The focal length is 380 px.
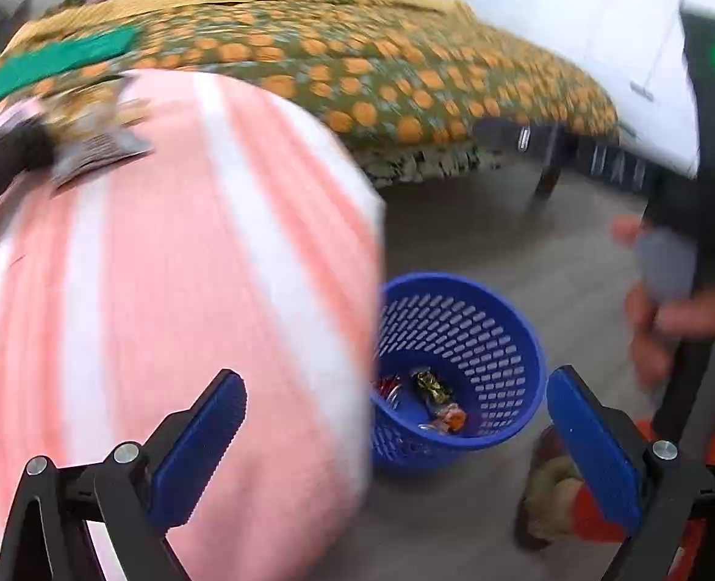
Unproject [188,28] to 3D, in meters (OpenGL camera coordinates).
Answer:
(-0.362, 0.519, -0.564)

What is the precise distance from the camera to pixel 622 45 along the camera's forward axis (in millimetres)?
1160

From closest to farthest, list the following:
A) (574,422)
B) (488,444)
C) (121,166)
(574,422) → (121,166) → (488,444)

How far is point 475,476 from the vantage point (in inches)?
23.37

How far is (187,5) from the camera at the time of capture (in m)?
0.780

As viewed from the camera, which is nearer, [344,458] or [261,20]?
[344,458]

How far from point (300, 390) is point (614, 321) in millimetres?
1027

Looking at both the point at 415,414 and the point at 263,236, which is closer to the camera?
the point at 263,236

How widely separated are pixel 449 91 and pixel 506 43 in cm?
57.9

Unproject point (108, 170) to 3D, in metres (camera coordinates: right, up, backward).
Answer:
(-0.204, 0.092, -0.242)

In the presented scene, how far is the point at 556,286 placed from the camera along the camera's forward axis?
92.2 centimetres

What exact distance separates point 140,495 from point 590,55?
2148mm

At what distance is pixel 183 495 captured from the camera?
73mm

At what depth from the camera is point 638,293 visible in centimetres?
14.3

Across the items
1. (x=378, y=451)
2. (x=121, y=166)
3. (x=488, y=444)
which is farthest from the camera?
(x=378, y=451)

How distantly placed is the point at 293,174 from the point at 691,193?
9.69 inches

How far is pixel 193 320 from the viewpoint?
17.0 centimetres

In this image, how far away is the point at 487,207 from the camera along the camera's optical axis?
43.46 inches

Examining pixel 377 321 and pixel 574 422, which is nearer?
pixel 574 422

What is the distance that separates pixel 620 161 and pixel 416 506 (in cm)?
60.5

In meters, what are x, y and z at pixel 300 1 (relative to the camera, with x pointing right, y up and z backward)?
(-0.214, 0.925, -0.936)

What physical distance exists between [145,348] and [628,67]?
202.4 cm

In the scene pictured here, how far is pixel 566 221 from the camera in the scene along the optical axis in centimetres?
114.7
